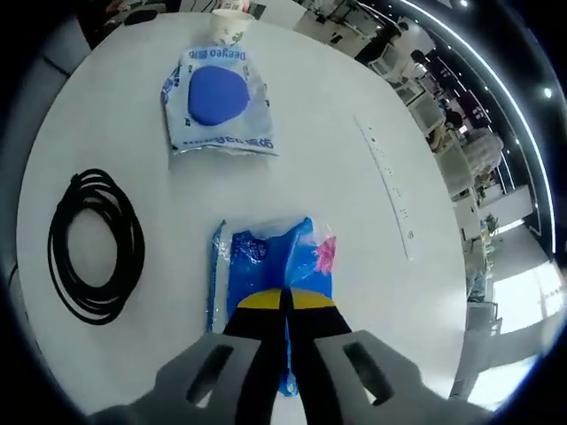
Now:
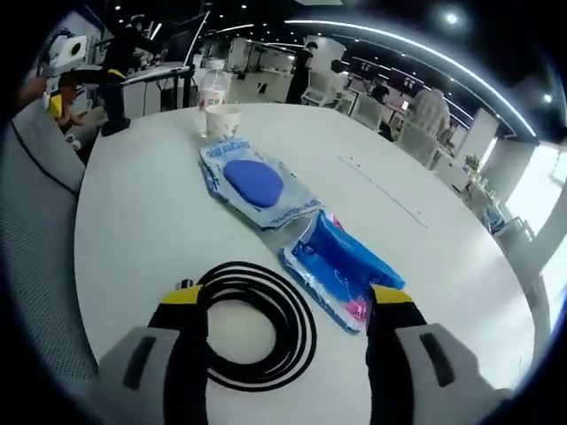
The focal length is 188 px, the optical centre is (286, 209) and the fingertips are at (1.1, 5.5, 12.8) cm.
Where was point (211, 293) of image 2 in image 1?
[86, 197]
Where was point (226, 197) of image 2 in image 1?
[166, 99]
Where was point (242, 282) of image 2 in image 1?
[103, 198]
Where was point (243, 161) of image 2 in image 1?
[222, 69]
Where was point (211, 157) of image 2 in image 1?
[192, 57]
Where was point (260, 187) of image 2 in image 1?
[215, 100]
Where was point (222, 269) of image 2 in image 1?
[92, 175]
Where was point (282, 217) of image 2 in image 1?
[202, 141]
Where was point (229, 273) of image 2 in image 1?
[97, 182]
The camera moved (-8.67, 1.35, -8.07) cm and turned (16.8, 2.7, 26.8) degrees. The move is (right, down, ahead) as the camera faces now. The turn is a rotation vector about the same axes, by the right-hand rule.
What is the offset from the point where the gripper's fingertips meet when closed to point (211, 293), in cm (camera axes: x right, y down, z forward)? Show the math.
Match in image 1: (86, 197)
Lens distortion: too large to triangulate
Depth by eye ≈ 14.8 cm
Right of the camera ≈ -6.8 cm
Down from the camera ≈ 7.7 cm
From the fingertips = (right, down, depth) - fingertips = (-6.8, 7.7, 14.8) - (1.1, 5.5, 12.8) = (-7.9, 2.2, 2.0) cm
If I closed now, would that point be between the fingertips? no
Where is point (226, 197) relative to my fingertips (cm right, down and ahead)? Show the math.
Match in image 1: (166, 99)
Lens distortion: too large to triangulate
Depth by eye ≈ 24.3 cm
Right of the camera ≈ -8.1 cm
Down from the camera ≈ -1.5 cm
From the fingertips = (right, down, depth) - fingertips = (-8.1, -1.5, 24.3) - (1.1, 5.5, 12.8) = (-9.2, -7.0, 11.5) cm
If I closed now, would that point be between the fingertips? no
